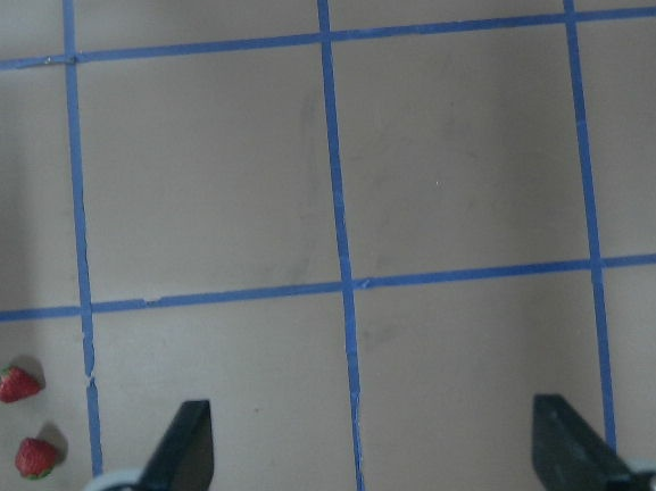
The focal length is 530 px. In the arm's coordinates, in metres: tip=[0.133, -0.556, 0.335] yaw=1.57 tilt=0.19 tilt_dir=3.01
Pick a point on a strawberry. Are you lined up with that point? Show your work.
Strawberry: at (15, 383)
Going straight down, the gripper lands at: (338, 310)
Offset right in the picture: about -0.291 m
Offset up in the picture: about -0.055 m
Picture right, in the arm's axes = (cos(yaw), sin(yaw)) = (cos(1.57), sin(1.57)) = (0.001, 1.000)
Picture up, in the arm's axes = (-sin(yaw), cos(yaw)) = (-1.000, 0.001)
Move = offset right * picture right + offset up * picture up = -0.291 * (0.001, 1.000) + (-0.055) * (-1.000, 0.001) = (0.055, -0.291) m
Target = tip + move = (0.133, -0.556) + (0.055, -0.291) = (0.188, -0.847) m
Distance to move = sqrt(0.055^2 + (-0.291)^2) = 0.296 m
Lined up (within 0.02 m)? 0.296 >= 0.02, so no
